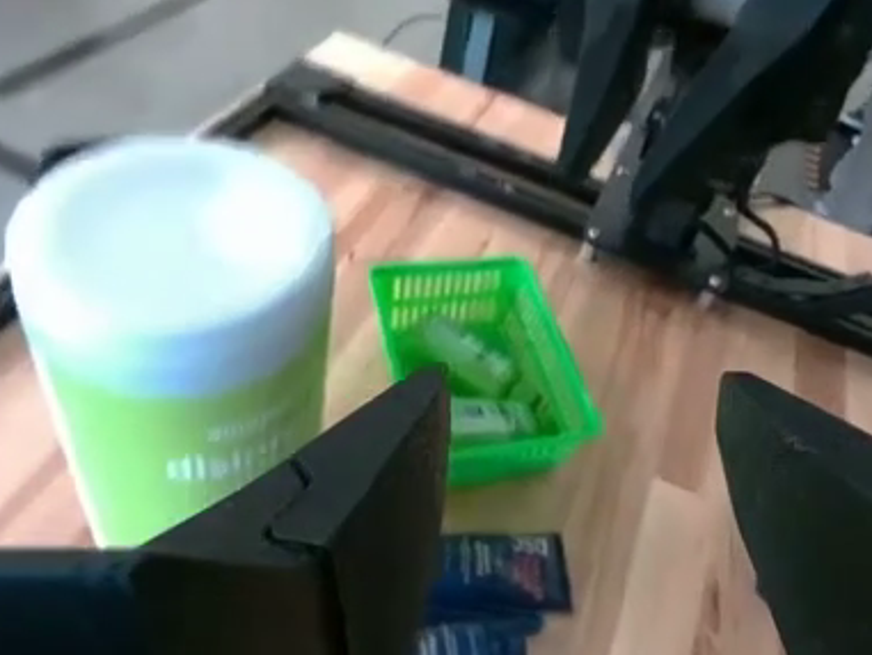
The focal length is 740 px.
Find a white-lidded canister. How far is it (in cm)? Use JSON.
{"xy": [172, 259], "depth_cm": 24.4}
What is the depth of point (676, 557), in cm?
44.6
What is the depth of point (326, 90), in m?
0.691
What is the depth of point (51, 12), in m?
2.322
